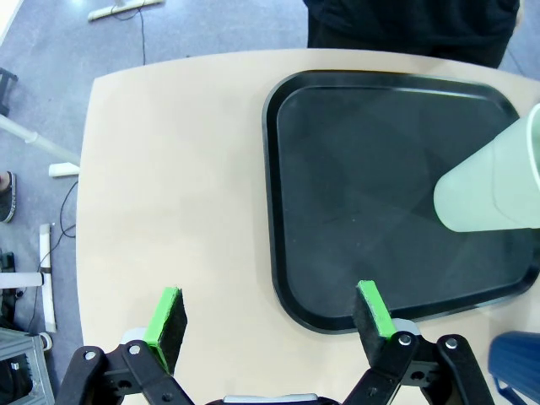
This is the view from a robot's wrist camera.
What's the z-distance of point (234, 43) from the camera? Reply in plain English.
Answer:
Roughly 131.4 centimeters.
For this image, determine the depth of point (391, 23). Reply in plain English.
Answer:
33.3 centimeters.
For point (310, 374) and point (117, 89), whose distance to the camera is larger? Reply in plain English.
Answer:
Point (117, 89), it's more distant.
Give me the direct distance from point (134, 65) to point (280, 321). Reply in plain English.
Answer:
It comes to 149.2 centimeters.
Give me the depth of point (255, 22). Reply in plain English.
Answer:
Looks like 133.4 centimeters.
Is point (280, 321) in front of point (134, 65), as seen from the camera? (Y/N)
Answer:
Y
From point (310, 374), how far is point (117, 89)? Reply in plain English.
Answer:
Roughly 38.6 centimeters.
